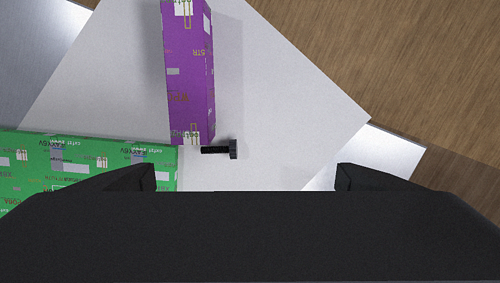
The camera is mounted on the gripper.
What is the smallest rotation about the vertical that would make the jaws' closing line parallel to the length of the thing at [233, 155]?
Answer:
2°
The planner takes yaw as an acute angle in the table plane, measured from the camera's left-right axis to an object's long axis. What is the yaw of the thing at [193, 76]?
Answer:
90°
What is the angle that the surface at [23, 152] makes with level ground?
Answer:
0°
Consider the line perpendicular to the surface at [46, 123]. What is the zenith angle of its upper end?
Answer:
0°
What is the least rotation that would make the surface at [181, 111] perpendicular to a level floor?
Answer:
90°
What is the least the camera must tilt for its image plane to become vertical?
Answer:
76°
